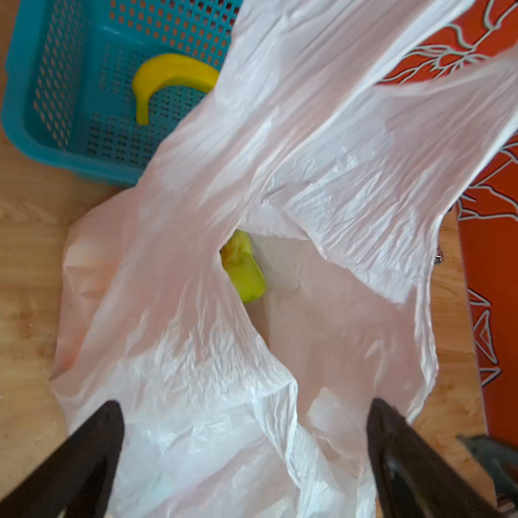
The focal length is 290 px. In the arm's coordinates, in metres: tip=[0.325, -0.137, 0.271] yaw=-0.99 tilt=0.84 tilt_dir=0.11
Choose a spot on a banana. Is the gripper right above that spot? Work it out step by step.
Banana: pixel (163, 78)
Where the gripper would land: (177, 382)
Offset right in the image ≈ 0.004 m
Offset up in the image ≈ 0.310 m
Image right, in the arm's axes = (cos(yaw), sin(yaw)) = (cos(-0.99), sin(-0.99)) = (0.549, -0.836)
Image up, in the arm's axes = (-sin(yaw), cos(yaw)) = (0.836, 0.549)
Move = offset right · image right + offset up · image up = 0.004 · (0.549, -0.836) + 0.310 · (0.836, 0.549) = (0.261, 0.167) m
New position = tip + move = (0.325, -0.137) + (0.261, 0.167) = (0.586, 0.030) m
Length of the move = √(0.261² + 0.167²) = 0.310 m
Lined up (within 0.02 m)? 0.310 ≥ 0.02, so no
